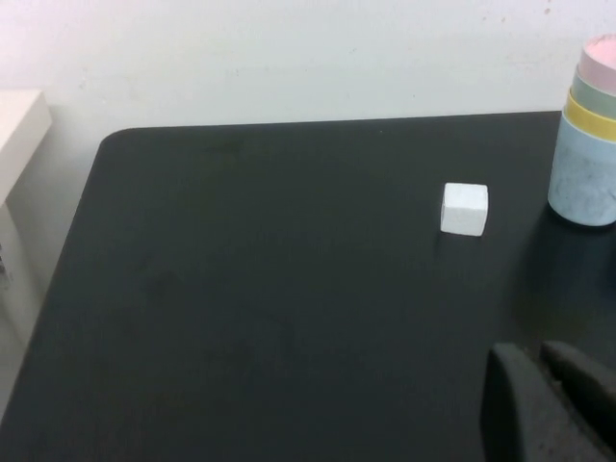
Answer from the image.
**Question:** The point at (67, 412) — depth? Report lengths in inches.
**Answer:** Approx. 14.1 in

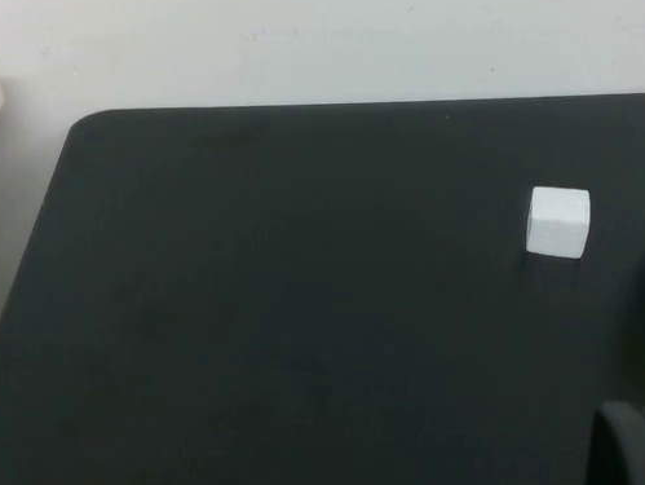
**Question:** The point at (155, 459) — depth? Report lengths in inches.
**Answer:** Approx. 14.6 in

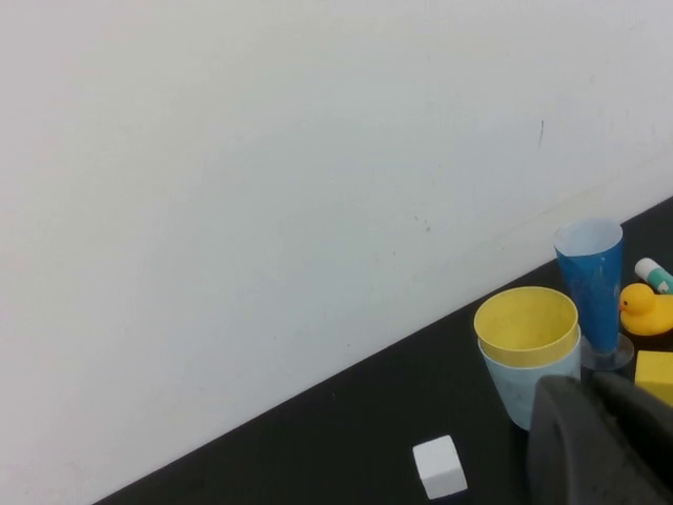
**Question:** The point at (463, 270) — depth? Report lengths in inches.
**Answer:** Approx. 28.4 in

